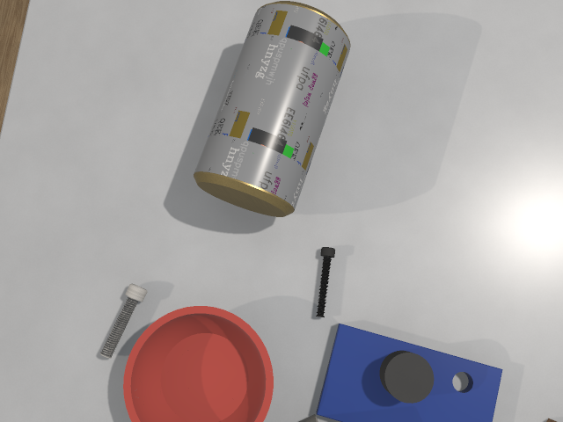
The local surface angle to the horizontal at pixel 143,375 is 60 deg.
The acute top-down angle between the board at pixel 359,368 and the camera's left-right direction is 16 deg.
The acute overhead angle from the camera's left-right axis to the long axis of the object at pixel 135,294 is 66 deg.
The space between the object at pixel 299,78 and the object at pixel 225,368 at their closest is 6.6 centimetres.
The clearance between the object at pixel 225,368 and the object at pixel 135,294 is 2.1 centimetres.
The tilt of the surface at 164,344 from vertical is 36 deg.
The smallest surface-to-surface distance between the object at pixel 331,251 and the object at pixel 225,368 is 4.1 centimetres.
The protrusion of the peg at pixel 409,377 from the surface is 2.1 centimetres.
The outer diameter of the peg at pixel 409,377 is 2.9 centimetres.
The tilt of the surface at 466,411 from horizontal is 0 deg.
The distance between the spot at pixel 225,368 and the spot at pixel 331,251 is 10.0 centimetres.
